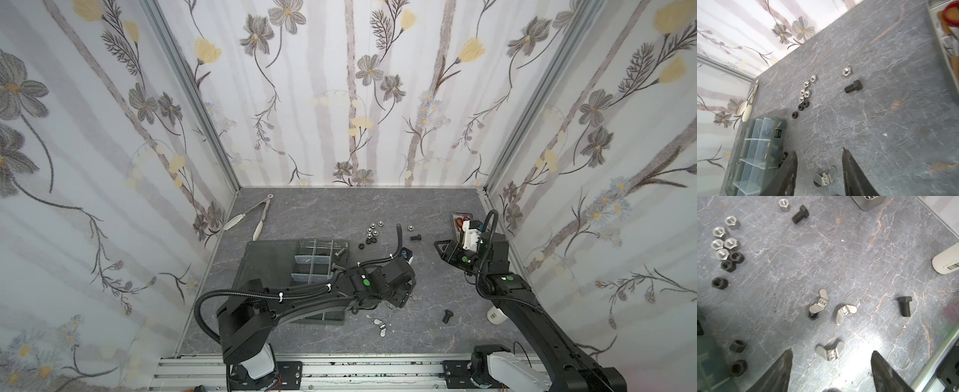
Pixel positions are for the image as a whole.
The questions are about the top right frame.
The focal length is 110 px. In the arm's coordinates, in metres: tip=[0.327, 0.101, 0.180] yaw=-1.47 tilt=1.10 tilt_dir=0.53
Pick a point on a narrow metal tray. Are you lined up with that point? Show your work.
Narrow metal tray: pixel (943, 51)
Spot straight below the gripper: (874, 155)
Offset right in the picture ≈ 0.142 m
Offset up in the picture ≈ 0.135 m
Picture right, in the arm's axes = (cos(yaw), sin(yaw)) = (cos(-1.47), sin(-1.47)) = (0.101, -0.995)
Picture up, in the arm's axes = (-sin(yaw), cos(yaw)) = (0.995, 0.101)
Move = offset right · picture right + offset up · picture up = 0.142 · (0.101, -0.995) + 0.135 · (0.995, 0.101) = (0.149, -0.128) m
Target = tip + move = (0.327, 0.101) + (0.149, -0.128) = (0.476, -0.027) m
Length of the move = √(0.149² + (-0.128)²) = 0.196 m
Lined up (within 0.02 m)? 0.196 ≥ 0.02, so no
